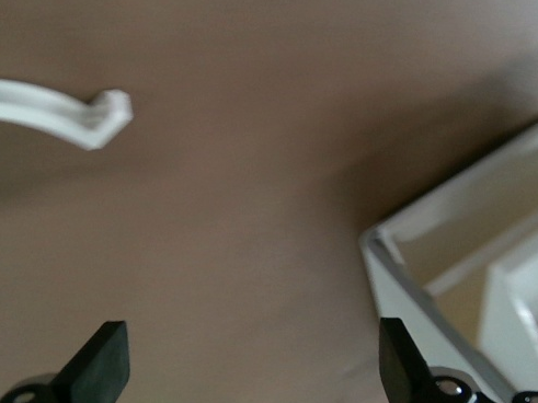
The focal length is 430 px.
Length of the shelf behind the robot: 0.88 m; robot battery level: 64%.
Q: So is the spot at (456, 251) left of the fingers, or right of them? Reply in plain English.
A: The spot at (456, 251) lies to the gripper's right.
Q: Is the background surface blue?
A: No, it's brown.
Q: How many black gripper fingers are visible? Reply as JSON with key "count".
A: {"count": 2}
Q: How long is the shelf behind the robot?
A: 0.88 m
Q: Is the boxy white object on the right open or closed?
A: The boxy white object is open.
